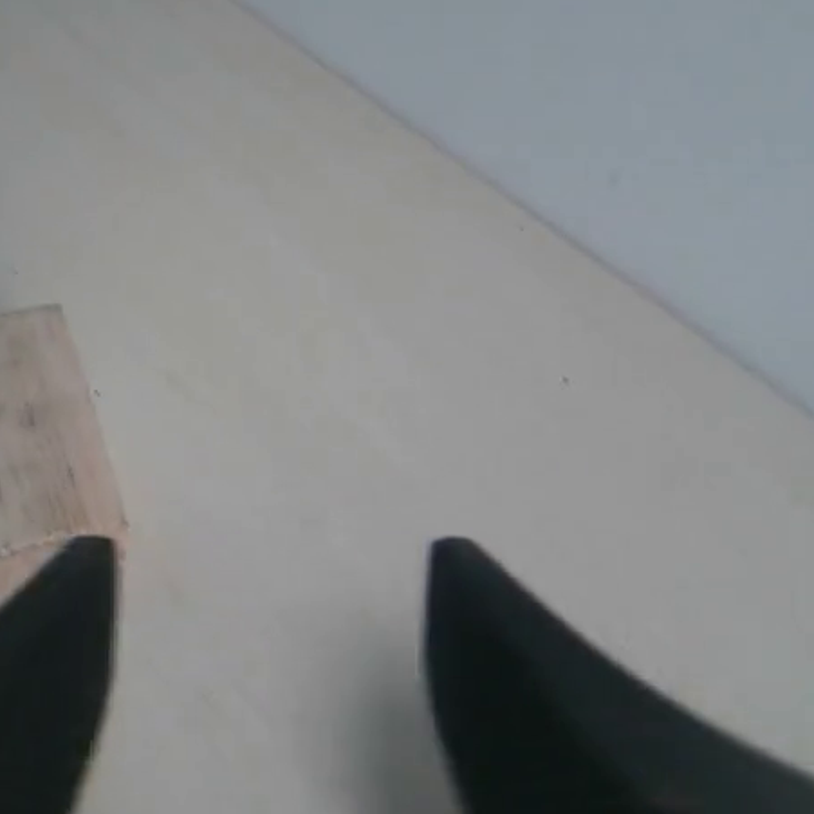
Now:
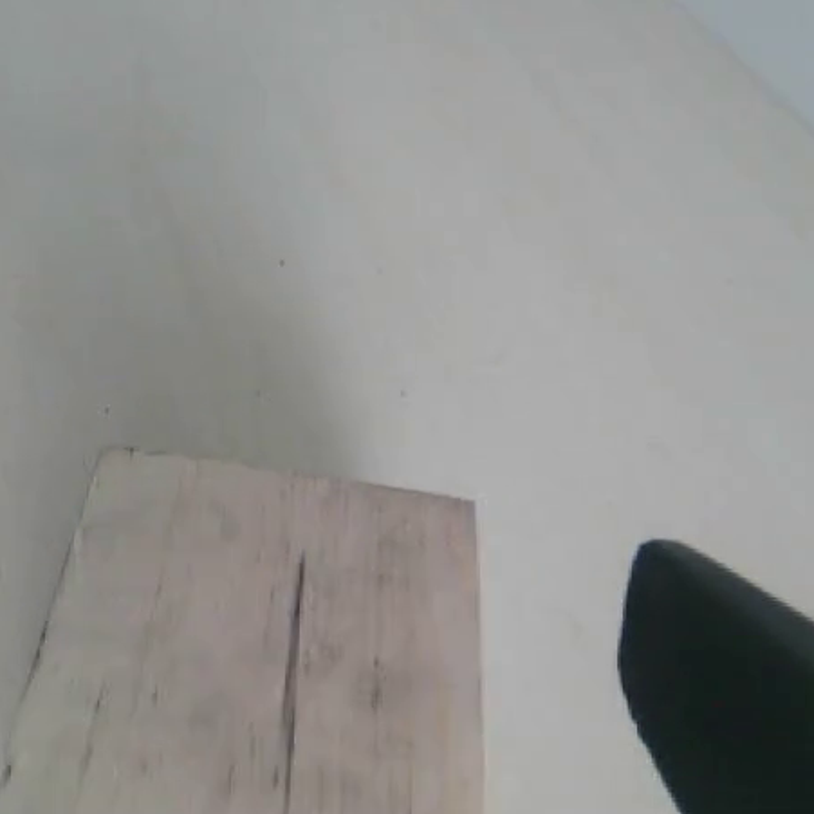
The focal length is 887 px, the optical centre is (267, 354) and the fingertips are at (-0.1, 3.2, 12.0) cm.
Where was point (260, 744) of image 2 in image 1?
out of view
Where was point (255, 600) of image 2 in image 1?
out of view
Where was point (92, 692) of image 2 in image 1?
out of view
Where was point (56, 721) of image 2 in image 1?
out of view
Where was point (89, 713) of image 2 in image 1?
out of view
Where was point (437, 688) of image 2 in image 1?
[65, 403]
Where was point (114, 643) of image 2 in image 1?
out of view
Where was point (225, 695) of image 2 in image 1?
out of view
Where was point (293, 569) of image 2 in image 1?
out of view
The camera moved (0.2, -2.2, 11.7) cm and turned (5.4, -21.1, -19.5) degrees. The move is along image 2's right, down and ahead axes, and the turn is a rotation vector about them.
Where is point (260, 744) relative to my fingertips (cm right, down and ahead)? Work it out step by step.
In image 1: out of view, so can't triangulate
Depth by eye ≈ 14.9 cm
Right of the camera = (x - centre x) * depth / focal length = (260 - 267) * 14.9 / 887 = -0.1 cm
Down from the camera = (y - centre y) * depth / focal length = (744 - 354) * 14.9 / 887 = 6.6 cm
Offset = (right, down, depth) - fingertips = (-0.1, 6.6, 14.9) - (-0.1, 3.2, 12.0) = (0.0, 3.4, 2.9) cm
Would the fingertips close on that exact spot? no
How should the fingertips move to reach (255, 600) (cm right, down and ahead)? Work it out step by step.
In image 1: out of view, so can't triangulate
Depth by eye ≈ 16.3 cm
Right of the camera = (x - centre x) * depth / focal length = (255 - 267) * 16.3 / 887 = -0.2 cm
Down from the camera = (y - centre y) * depth / focal length = (600 - 354) * 16.3 / 887 = 4.5 cm
Offset = (right, down, depth) - fingertips = (-0.2, 4.5, 16.3) - (-0.1, 3.2, 12.0) = (-0.1, 1.3, 4.3) cm
Would the fingertips close on that exact spot? no
